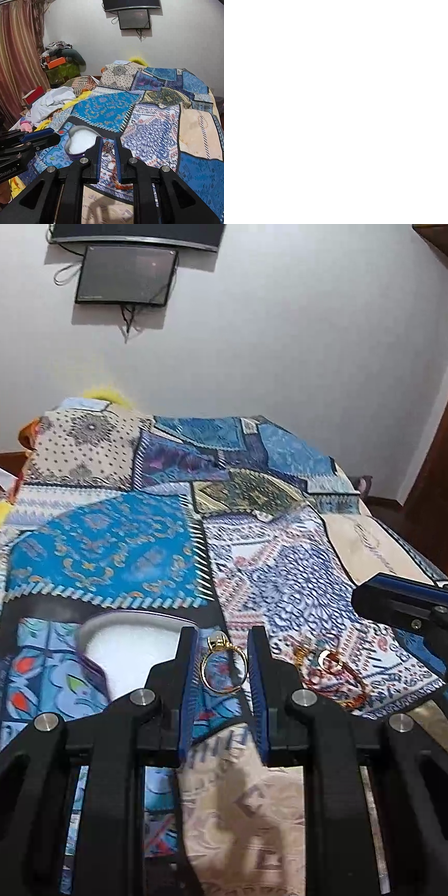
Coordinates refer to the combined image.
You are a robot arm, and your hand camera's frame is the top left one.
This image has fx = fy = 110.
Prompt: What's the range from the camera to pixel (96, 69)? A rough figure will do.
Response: approximately 169 centimetres

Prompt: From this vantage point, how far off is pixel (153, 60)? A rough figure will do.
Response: approximately 126 centimetres

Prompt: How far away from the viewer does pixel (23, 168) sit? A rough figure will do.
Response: approximately 7 centimetres

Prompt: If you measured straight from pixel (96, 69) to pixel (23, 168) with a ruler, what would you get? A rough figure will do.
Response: approximately 180 centimetres

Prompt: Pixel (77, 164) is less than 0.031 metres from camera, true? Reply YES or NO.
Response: NO

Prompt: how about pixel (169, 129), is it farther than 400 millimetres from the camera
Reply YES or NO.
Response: NO

